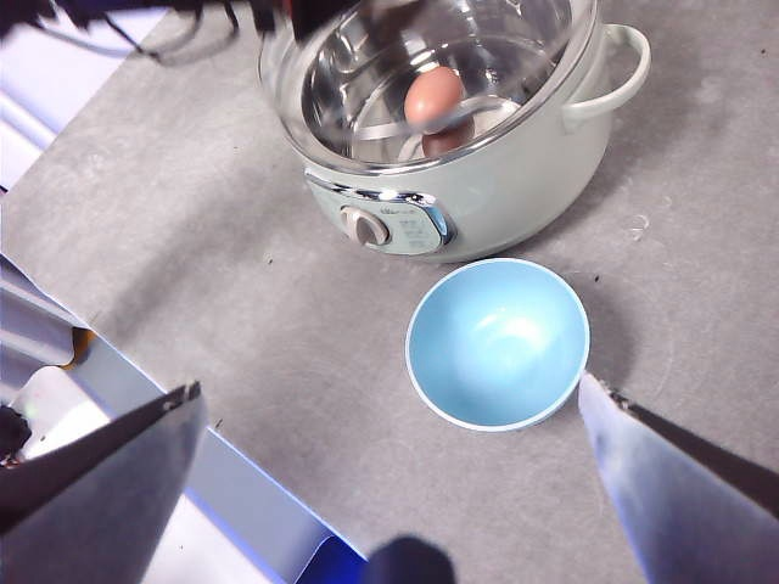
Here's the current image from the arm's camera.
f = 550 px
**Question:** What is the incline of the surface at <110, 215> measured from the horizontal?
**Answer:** 0 degrees

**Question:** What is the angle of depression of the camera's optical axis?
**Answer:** 55 degrees

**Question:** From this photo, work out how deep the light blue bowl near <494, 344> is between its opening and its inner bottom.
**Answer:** 0.045 metres

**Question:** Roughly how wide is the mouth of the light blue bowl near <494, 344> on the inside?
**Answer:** 0.111 metres

